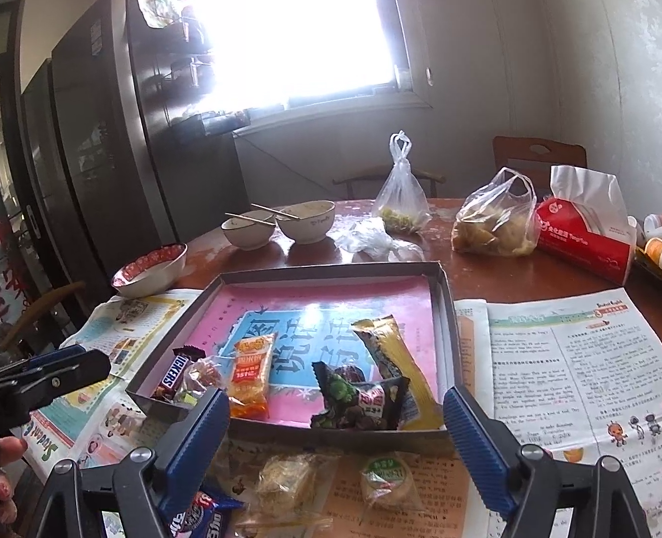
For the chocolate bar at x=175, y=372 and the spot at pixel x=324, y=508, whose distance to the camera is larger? chocolate bar at x=175, y=372
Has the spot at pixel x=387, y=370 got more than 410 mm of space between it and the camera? No.
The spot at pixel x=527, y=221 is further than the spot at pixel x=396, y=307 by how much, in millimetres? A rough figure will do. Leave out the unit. 56
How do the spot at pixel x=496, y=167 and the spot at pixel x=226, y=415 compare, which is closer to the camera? spot at pixel x=226, y=415
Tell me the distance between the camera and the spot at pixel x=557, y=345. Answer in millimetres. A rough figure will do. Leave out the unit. 244
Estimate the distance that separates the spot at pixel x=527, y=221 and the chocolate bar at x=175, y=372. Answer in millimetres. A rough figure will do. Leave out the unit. 496
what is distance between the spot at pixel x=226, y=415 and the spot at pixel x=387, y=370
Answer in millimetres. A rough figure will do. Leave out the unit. 148
